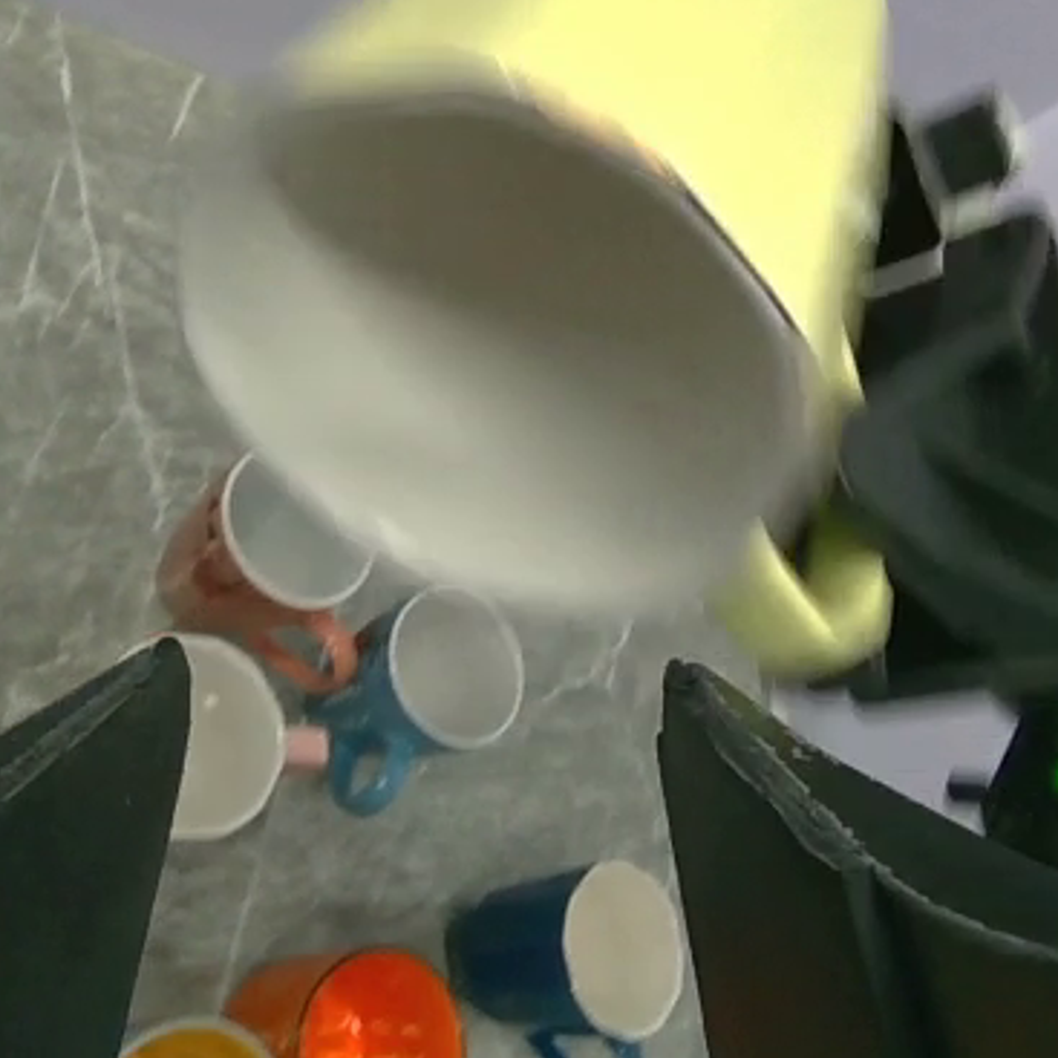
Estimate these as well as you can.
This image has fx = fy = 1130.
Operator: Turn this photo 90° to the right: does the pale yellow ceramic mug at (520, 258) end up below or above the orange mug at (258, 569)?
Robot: Below
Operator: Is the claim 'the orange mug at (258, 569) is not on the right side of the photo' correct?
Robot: Yes
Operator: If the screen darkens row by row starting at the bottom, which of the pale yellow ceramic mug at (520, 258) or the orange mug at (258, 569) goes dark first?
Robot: The orange mug
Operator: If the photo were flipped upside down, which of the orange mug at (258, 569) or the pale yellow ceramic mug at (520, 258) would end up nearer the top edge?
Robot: The orange mug
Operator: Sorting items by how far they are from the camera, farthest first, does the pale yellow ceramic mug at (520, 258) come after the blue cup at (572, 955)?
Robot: Yes
